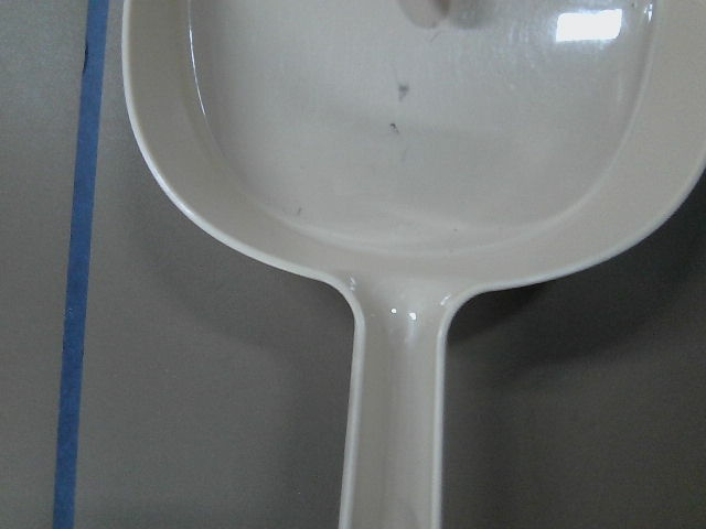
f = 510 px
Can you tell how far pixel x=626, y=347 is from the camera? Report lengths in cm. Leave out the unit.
22.4

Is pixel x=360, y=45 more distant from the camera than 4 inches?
yes

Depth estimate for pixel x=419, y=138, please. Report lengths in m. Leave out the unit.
0.225

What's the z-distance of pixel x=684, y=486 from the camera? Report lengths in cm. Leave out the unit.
22.2

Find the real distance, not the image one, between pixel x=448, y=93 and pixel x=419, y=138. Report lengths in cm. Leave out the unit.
2.3

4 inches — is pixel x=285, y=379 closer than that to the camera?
no

